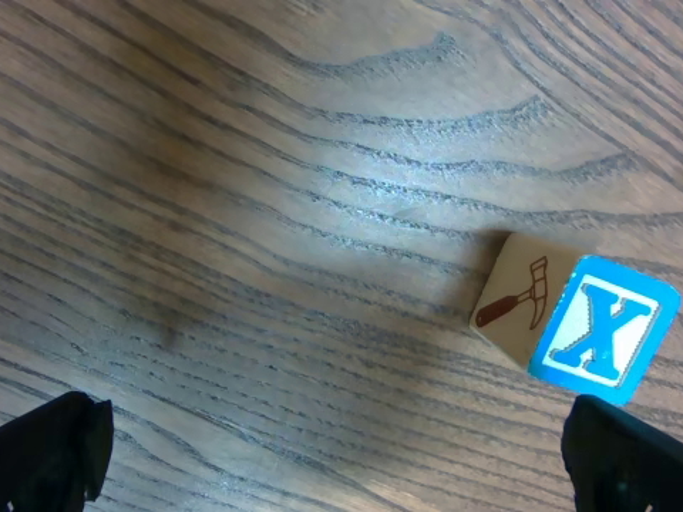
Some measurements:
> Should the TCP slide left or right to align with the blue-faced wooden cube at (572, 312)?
Right.
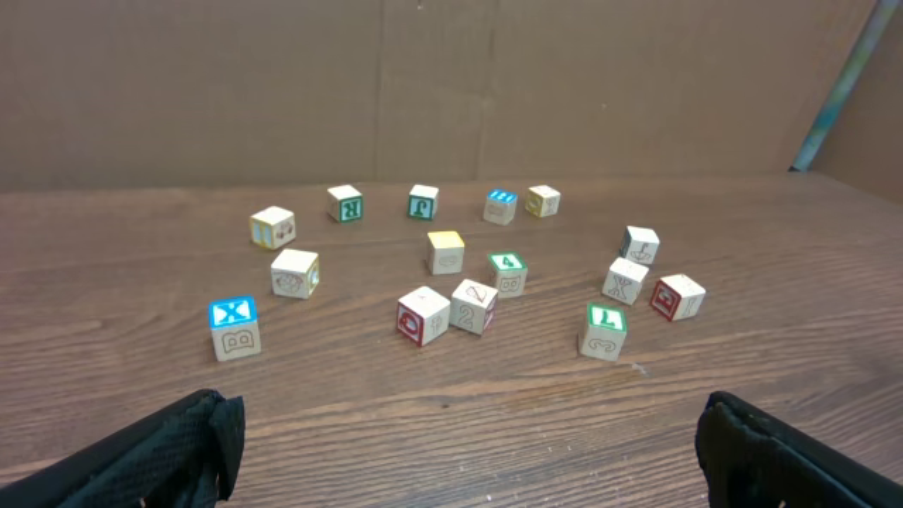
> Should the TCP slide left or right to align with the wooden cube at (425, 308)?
Left.
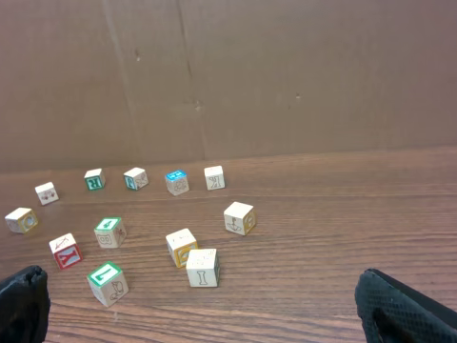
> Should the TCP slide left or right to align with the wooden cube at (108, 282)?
Left.
